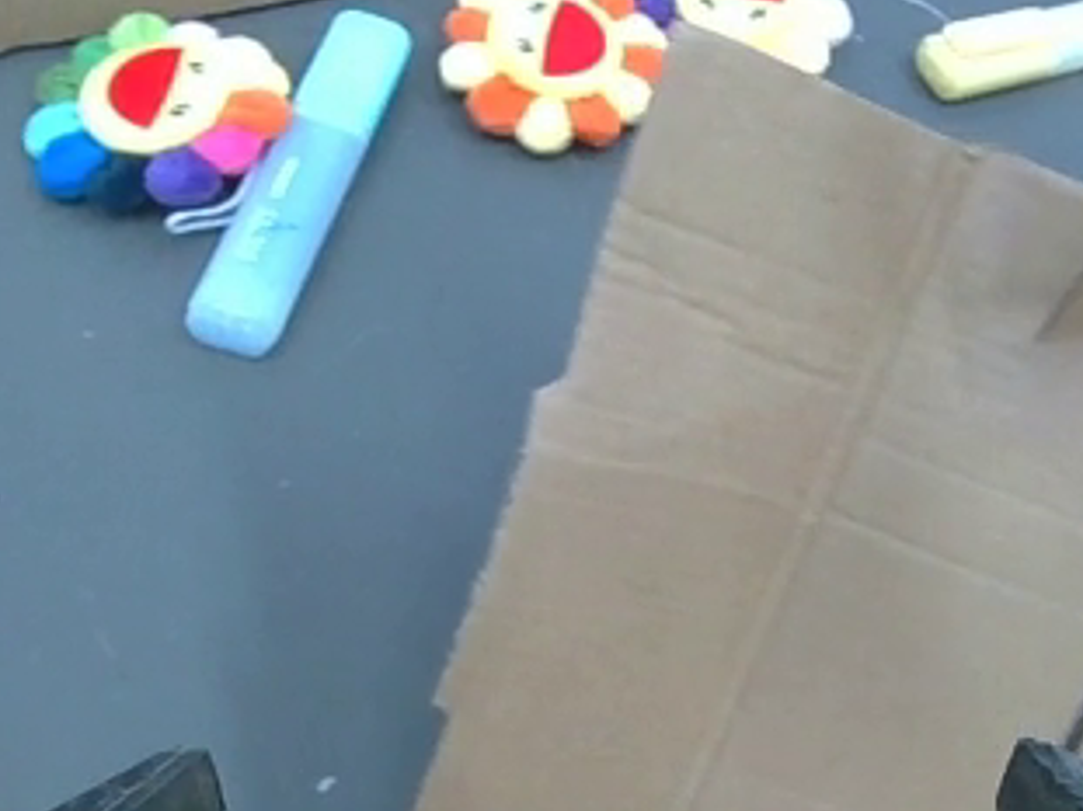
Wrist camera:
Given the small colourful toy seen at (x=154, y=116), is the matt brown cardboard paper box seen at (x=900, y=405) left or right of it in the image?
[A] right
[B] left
A
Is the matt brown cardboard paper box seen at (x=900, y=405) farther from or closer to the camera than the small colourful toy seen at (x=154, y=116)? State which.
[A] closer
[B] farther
A
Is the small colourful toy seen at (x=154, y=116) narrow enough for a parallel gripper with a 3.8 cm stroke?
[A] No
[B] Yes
A
